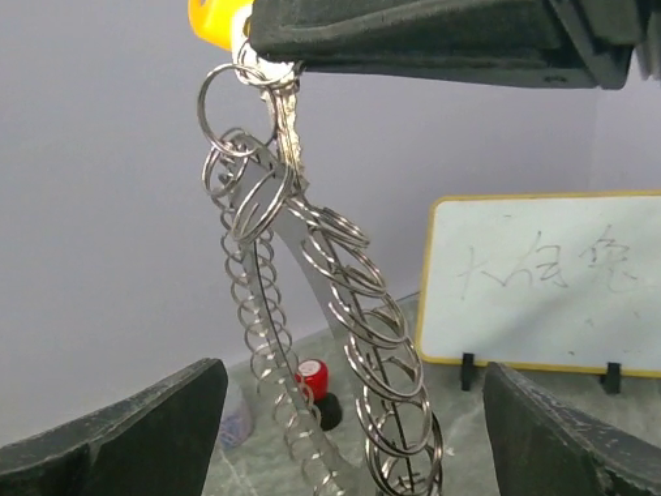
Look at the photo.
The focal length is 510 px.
Query: Which half of the photo, right or left, would you crop off to keep the yellow key @ (x=211, y=15)?
Result: right
Query: Leaving out the nearer of the red-capped knob @ (x=313, y=371) and the yellow key @ (x=211, y=15) to the camera, is the red-capped knob @ (x=313, y=371) the one left?
Result: yes
